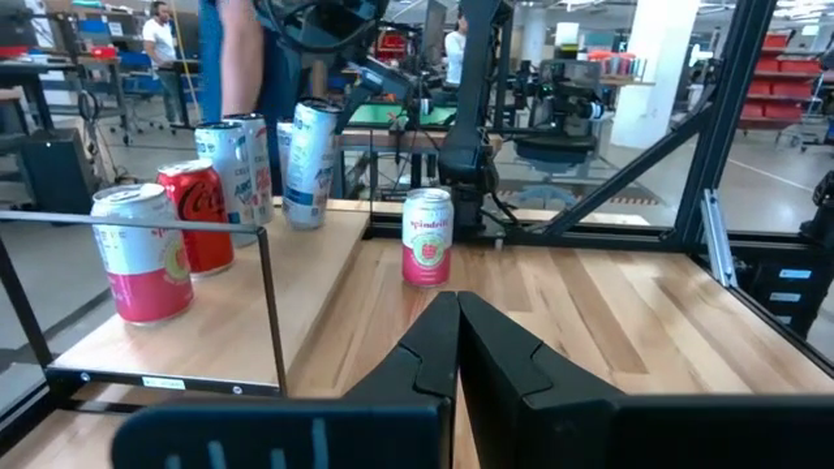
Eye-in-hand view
<question>Suppose we store range-from-camera for the tall white can at (253, 123) and the pink-and-white can at (143, 252). Which gets the minimum of the two ranges, the tall white can at (253, 123) or the pink-and-white can at (143, 252)? Format: JSON</question>
<answer>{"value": "the pink-and-white can"}</answer>
<question>Reading this image like a line of English text, which would you reach first, the pink-and-white can at (143, 252) or the pink aluminium can at (426, 210)? Format: JSON</question>
<answer>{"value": "the pink-and-white can"}</answer>
<question>To make 'the pink-and-white can at (143, 252) is ___ the camera than the tall white can at (253, 123)' false, which would you put in the blank, closer to or farther from? Format: JSON</question>
<answer>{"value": "farther from"}</answer>
<question>In image coordinates where x increases rightward, what sign, positive or negative, does the horizontal displacement from the pink aluminium can at (426, 210) to the tall white can at (253, 123) have? Format: JSON</question>
<answer>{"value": "negative"}</answer>
<question>Picture a shutter sliding down over the image from the top. Which gets covered first: the pink-and-white can at (143, 252) or the tall white can at (253, 123)? Format: JSON</question>
<answer>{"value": "the tall white can"}</answer>
<question>If you stood behind the camera looking the way it points, which hand would be on the side of the tall white can at (253, 123): left or right? Format: JSON</question>
<answer>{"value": "left"}</answer>
